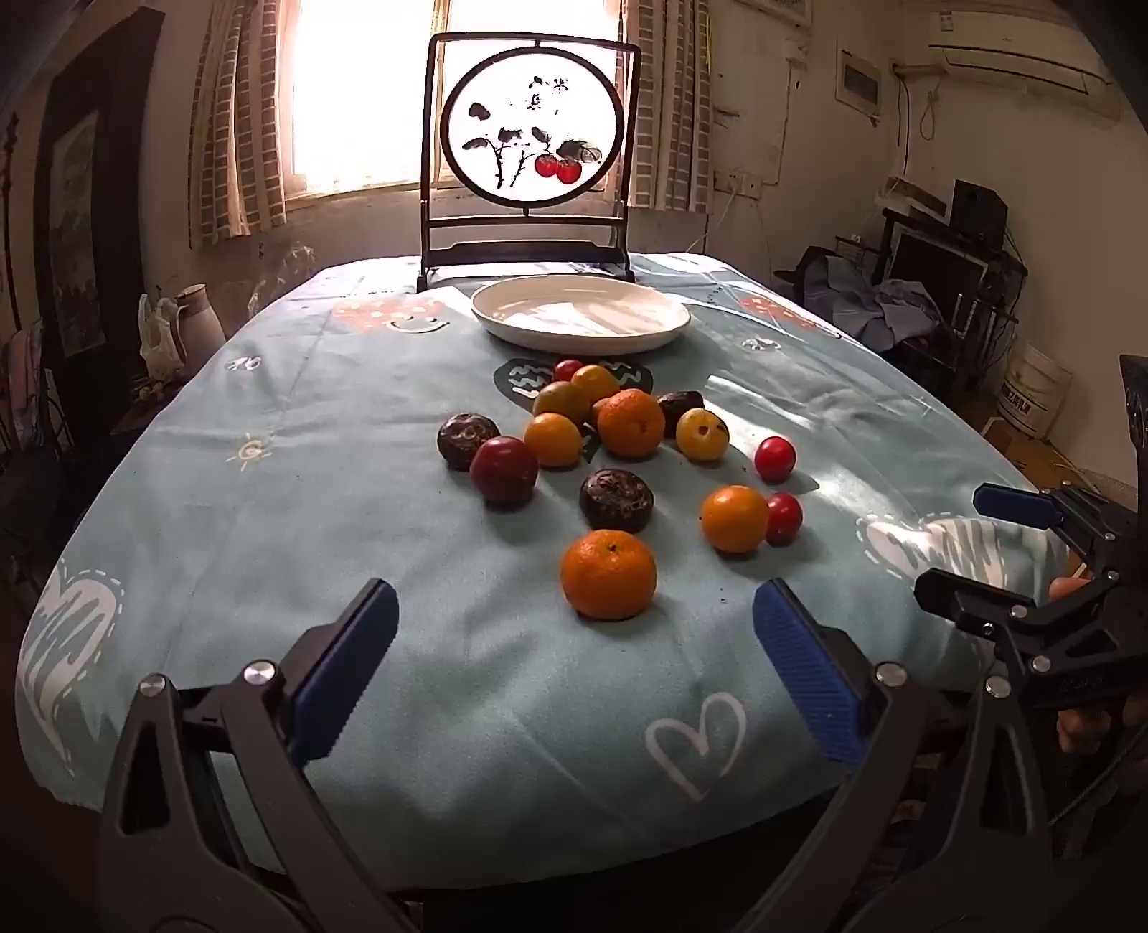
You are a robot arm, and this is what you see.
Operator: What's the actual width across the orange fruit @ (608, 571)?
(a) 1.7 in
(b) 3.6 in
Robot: (a)
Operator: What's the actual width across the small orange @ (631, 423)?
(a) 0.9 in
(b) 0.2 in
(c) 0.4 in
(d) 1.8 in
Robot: (d)
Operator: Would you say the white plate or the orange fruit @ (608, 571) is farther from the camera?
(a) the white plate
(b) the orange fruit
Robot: (a)
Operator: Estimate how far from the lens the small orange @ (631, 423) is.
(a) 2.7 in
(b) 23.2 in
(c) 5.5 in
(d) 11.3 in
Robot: (d)
